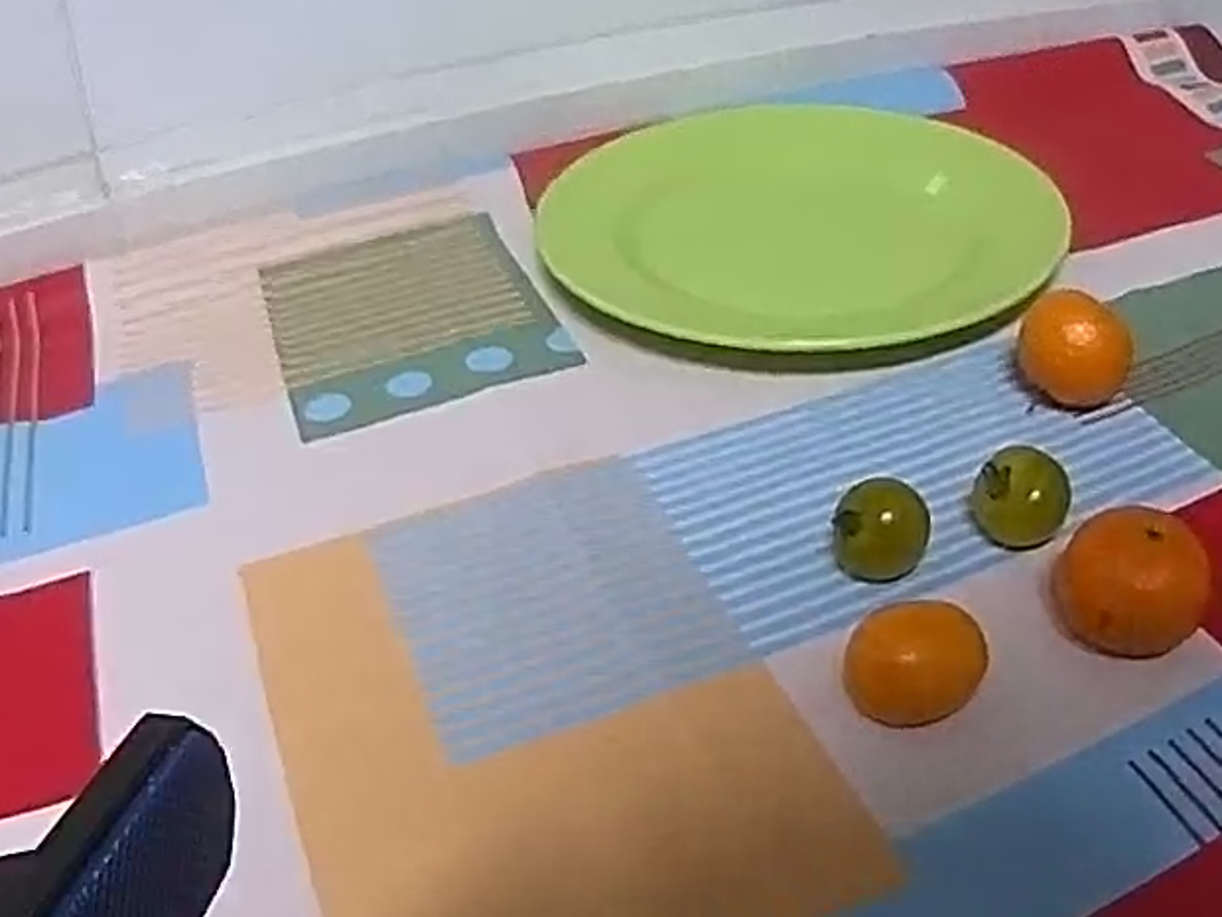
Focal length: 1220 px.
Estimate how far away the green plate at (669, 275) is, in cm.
49.0
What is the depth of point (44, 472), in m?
0.39
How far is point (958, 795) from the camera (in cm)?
27.1
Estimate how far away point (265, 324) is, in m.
0.46
